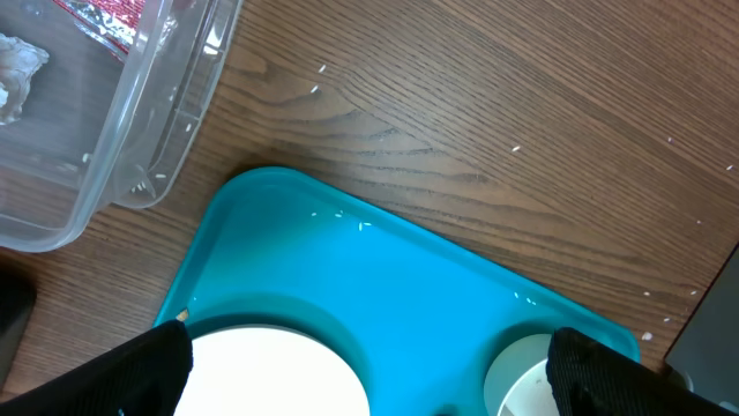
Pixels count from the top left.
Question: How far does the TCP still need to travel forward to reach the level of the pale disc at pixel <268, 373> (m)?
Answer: Close to 0.135 m.

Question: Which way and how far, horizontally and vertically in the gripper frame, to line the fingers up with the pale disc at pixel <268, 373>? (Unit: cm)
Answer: The in-plane displacement from the gripper axis to the pale disc at pixel <268, 373> amounts to 8.0 cm left and 17.2 cm down.

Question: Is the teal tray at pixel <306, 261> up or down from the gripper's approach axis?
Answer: In the gripper frame, pointing straight at the teal tray at pixel <306, 261> requires the gripper to move down.

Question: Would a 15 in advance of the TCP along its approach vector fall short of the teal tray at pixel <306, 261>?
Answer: Nope.

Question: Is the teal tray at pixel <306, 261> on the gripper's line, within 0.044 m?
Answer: Nope.

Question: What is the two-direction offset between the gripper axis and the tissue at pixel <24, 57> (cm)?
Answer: In the end effector's frame, pointing the fingers straight at the tissue at pixel <24, 57> calls for a shift of 20.3 cm left and 5.6 cm up.

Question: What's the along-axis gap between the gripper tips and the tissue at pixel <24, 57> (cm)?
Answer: 16.5 cm ahead.

